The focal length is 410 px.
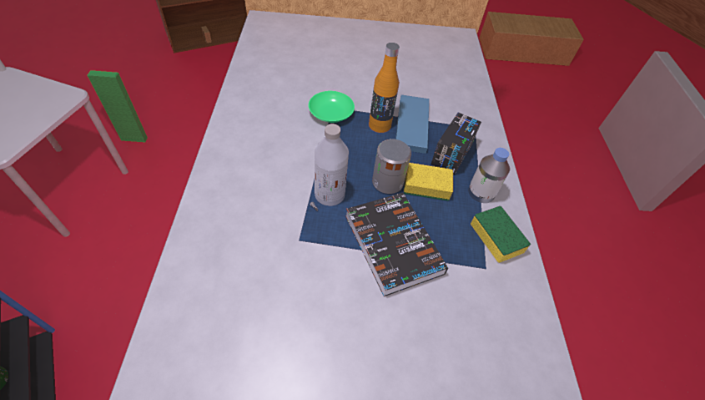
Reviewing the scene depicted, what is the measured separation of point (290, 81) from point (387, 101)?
33.7 cm

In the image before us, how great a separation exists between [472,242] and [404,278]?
0.639 feet

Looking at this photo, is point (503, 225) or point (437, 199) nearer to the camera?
point (503, 225)

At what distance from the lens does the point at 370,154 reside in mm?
1017

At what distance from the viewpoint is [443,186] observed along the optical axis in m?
0.92

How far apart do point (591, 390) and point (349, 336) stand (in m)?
1.25

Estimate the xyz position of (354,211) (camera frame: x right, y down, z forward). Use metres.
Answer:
(0.003, 0.025, 0.871)

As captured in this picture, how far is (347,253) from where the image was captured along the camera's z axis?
2.756 feet

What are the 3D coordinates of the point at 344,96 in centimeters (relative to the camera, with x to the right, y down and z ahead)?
(-2.3, -28.2, 111.1)

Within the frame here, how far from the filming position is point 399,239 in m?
0.84

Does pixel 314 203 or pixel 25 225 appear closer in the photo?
pixel 314 203

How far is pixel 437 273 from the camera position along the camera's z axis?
2.653 feet

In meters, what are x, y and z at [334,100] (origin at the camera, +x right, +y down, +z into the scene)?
(-0.048, -0.272, 1.119)

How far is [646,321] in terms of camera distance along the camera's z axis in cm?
167.8

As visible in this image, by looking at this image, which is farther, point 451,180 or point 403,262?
point 451,180

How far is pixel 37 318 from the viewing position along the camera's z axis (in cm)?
139.7

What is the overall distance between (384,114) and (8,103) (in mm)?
1479

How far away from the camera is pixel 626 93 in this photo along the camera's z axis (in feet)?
7.19

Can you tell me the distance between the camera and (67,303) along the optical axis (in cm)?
155.6

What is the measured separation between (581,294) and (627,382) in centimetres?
35.4

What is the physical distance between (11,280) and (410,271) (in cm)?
166.6

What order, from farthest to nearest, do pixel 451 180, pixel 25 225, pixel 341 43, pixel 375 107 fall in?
pixel 25 225
pixel 341 43
pixel 375 107
pixel 451 180

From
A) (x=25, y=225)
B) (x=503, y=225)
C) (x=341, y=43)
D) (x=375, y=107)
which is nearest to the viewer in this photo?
(x=503, y=225)
